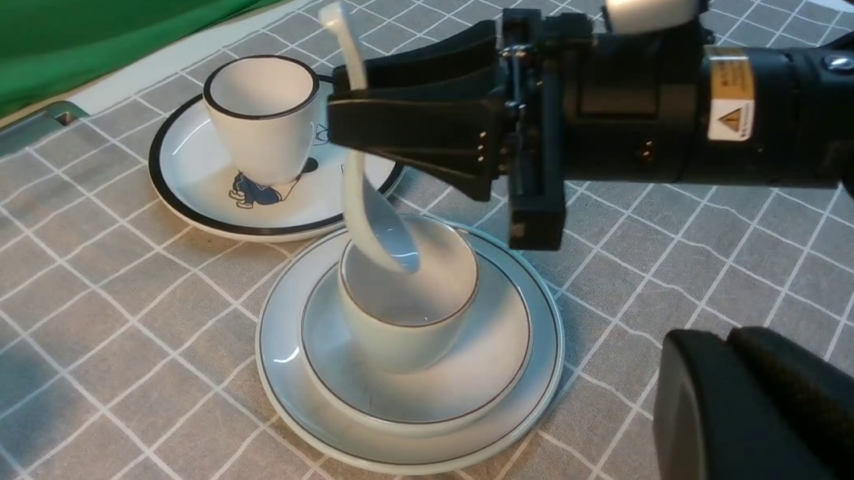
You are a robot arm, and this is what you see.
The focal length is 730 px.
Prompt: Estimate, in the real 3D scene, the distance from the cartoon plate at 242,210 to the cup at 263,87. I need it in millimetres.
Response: ~90 mm.

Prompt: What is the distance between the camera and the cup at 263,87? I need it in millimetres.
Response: ~521 mm.

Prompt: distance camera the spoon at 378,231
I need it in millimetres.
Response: ~346 mm.

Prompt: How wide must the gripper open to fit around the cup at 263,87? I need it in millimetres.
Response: ~69 mm.

